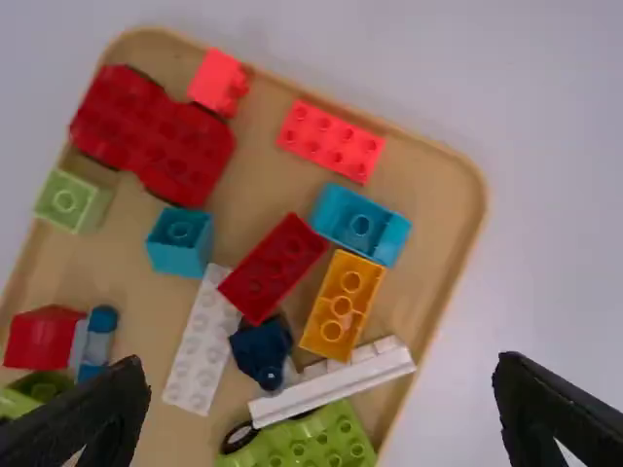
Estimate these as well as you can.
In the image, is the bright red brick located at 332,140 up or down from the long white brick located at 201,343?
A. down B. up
B.
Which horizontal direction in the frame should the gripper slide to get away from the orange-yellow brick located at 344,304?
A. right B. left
B.
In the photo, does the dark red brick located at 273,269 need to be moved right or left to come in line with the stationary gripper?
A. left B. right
B.
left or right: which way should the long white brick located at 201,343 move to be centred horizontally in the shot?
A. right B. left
A.
